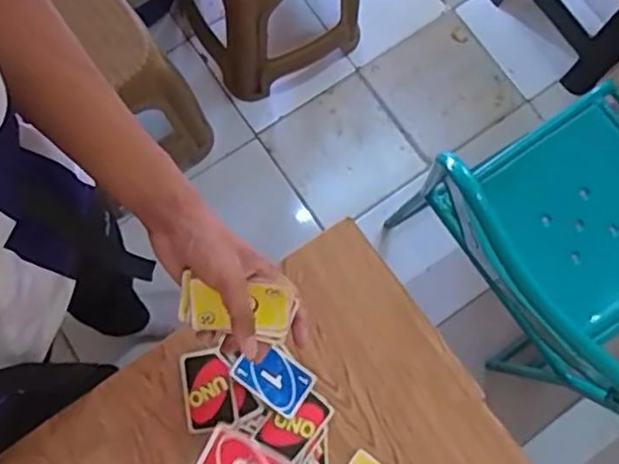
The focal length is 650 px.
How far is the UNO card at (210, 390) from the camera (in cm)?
71.0
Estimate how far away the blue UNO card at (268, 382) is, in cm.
71.2
